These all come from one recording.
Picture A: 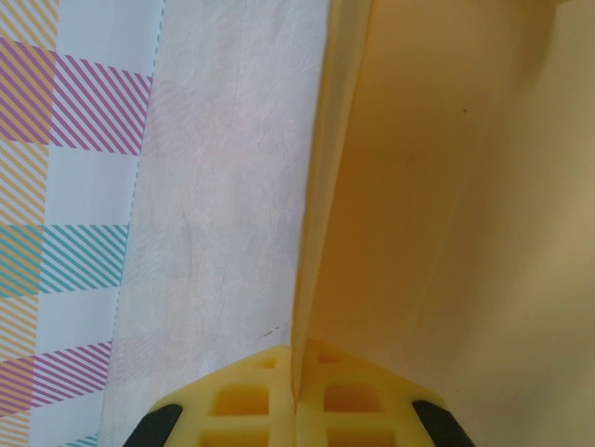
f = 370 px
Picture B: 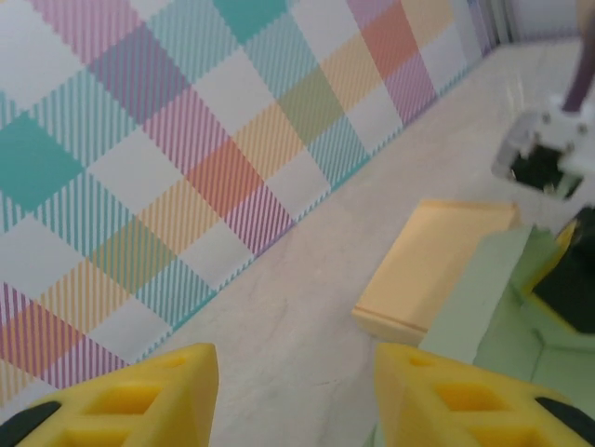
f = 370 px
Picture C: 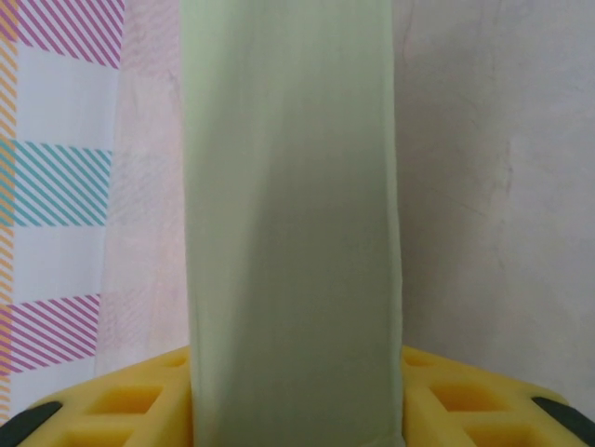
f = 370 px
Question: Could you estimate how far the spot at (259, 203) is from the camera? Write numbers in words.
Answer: seven centimetres

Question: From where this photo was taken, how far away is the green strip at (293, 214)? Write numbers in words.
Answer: seven centimetres

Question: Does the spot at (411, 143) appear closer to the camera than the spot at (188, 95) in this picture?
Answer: nope

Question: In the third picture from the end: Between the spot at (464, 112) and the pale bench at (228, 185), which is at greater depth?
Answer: the pale bench at (228, 185)

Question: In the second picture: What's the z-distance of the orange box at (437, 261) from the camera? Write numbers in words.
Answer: thirty-three centimetres

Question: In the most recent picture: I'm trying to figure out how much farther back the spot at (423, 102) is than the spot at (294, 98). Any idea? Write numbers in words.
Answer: seven centimetres

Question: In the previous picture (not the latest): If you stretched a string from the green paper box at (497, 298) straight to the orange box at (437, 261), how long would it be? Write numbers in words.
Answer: fourteen centimetres

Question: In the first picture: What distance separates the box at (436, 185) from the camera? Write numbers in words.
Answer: thirteen centimetres

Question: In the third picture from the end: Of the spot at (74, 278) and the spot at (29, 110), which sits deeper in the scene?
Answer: the spot at (74, 278)

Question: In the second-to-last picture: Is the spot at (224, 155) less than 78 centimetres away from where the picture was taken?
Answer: yep

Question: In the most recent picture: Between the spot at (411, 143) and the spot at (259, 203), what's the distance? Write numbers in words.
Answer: nine centimetres

